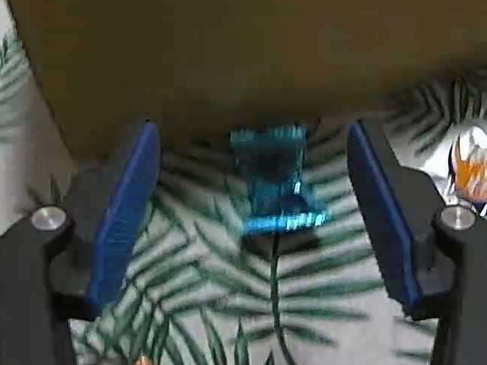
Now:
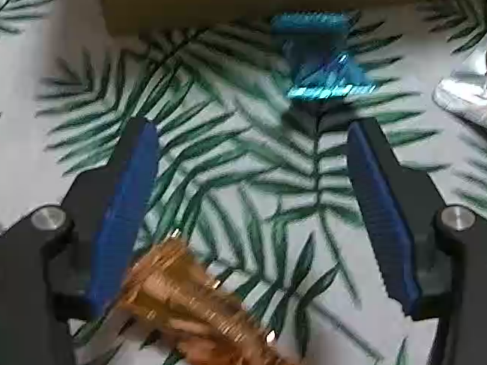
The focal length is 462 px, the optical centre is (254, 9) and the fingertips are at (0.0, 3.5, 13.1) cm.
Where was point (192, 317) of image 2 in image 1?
out of view
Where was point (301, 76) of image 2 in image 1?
[258, 201]
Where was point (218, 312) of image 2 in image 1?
out of view
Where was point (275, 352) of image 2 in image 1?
out of view
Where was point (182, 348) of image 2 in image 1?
out of view
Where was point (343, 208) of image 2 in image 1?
[300, 328]
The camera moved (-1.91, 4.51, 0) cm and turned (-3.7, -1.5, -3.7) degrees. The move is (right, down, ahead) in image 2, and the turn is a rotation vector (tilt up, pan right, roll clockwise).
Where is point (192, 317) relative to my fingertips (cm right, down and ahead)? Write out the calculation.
In image 1: out of view, so can't triangulate
Depth ≈ 11.6 cm
Right of the camera ≈ -1.9 cm
Down from the camera ≈ 9.3 cm
From the fingertips = (right, down, depth) - fingertips = (-1.9, 9.3, 11.6) - (0.0, 3.5, 13.1) = (-1.9, 5.8, -1.5) cm
If I closed now, would that point be between the fingertips? no
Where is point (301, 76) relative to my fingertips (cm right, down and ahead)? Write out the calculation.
In image 1: (258, 201)
Lens distortion: too large to triangulate
Depth ≈ 19.5 cm
Right of the camera = (x - centre x) · depth / focal length = (301 - 254) · 19.5 / 462 = 2.0 cm
Down from the camera = (y - centre y) · depth / focal length = (76 - 9) · 19.5 / 462 = 2.8 cm
From the fingertips = (right, down, depth) - fingertips = (2.0, 2.8, 19.5) - (0.0, 3.5, 13.1) = (2.0, -0.7, 6.4) cm
If I closed now, would that point be between the fingertips? no
